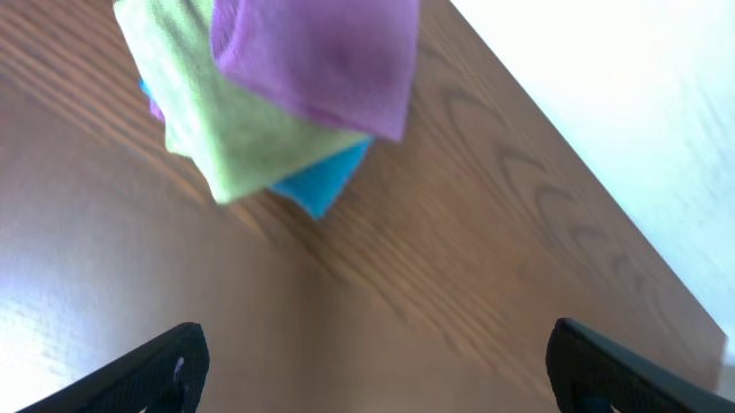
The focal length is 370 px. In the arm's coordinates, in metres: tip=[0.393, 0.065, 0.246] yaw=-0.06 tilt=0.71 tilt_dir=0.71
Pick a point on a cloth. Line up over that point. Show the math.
Cloth: at (319, 53)
Where the gripper would land: (209, 250)
Offset right in the picture ≈ 0.052 m
Offset up in the picture ≈ 0.140 m
Picture right, in the arm's axes = (cos(yaw), sin(yaw)) = (cos(-0.06), sin(-0.06)) = (0.998, -0.060)
Picture up, in the arm's axes = (-sin(yaw), cos(yaw)) = (0.060, 0.998)
Move = offset right × picture right + offset up × picture up = 0.052 × (0.998, -0.060) + 0.140 × (0.060, 0.998) = (0.060, 0.137) m
New position = tip + move = (0.393, 0.065) + (0.060, 0.137) = (0.453, 0.202) m
Distance to move = √(0.060² + 0.137²) = 0.150 m
Lined up to begin with (within 0.02 m)? 0.150 ≥ 0.02, so no
